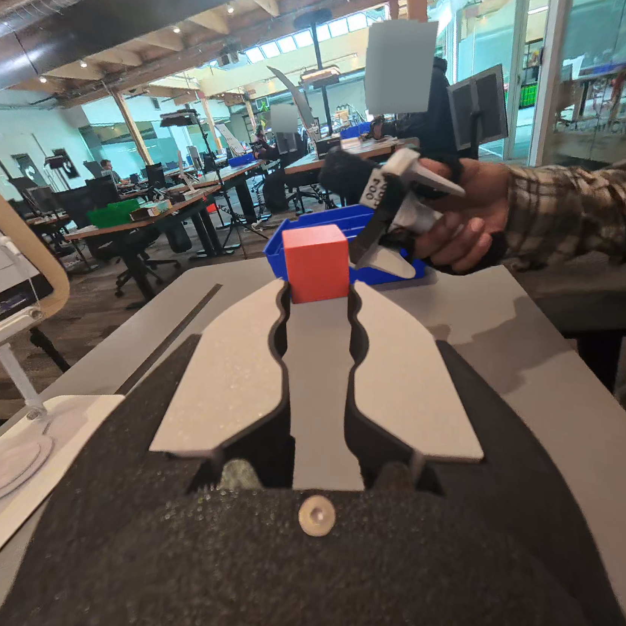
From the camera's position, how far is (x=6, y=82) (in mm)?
4231

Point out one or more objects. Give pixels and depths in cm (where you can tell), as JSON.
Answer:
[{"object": "grey table", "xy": [507, 376], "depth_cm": 32.1}, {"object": "red cube", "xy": [316, 262], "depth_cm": 12.2}, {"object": "blue box", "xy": [323, 219]}, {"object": "plaid sleeve", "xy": [593, 212], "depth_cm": 28.5}, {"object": "stand", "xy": [2, 298], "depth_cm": 34.4}]

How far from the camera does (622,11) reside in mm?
2159

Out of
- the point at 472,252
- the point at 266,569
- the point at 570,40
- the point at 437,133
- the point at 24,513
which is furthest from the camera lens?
the point at 570,40

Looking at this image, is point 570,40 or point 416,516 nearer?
point 416,516

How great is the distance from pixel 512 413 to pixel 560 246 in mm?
320

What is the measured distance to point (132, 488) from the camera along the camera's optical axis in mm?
58

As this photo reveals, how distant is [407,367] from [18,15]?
5.599 meters

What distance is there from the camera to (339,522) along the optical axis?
1.95 inches

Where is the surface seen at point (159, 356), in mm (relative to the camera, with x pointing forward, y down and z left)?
(517, 71, 256)

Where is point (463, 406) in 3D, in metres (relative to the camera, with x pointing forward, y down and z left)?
(0.073, 0.022, -0.036)

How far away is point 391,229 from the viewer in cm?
28.6

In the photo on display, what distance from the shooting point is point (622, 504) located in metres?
0.209

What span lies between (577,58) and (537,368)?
3.985 meters

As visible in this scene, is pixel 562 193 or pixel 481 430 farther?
pixel 562 193

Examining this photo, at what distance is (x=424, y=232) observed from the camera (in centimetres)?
28.1

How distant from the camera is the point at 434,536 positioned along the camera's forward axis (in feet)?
0.156

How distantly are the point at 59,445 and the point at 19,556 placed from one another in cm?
12.7
